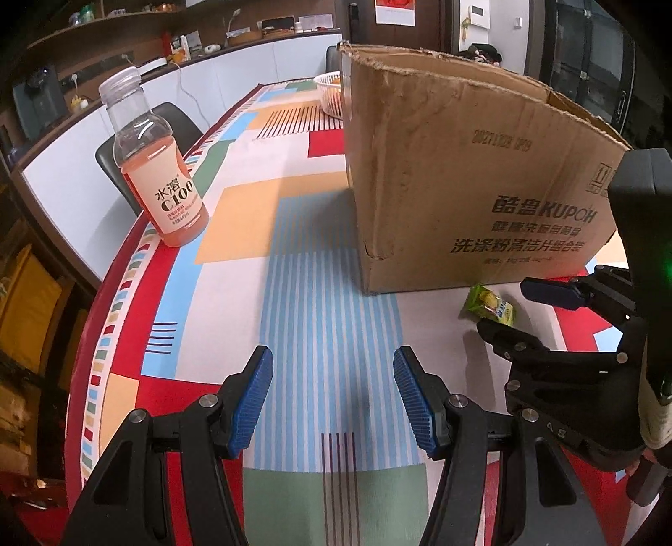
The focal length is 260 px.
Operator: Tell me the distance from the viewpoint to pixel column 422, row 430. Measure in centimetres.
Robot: Depth: 7.5 cm.
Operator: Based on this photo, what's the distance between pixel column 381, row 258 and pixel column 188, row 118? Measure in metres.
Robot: They're about 0.863 m apart.
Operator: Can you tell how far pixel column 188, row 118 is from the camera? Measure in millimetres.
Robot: 612 mm from the camera.
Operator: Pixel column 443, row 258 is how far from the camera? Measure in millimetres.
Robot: 150 mm.
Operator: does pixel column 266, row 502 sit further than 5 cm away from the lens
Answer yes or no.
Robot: yes
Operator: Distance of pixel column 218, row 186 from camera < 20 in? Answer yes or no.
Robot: yes
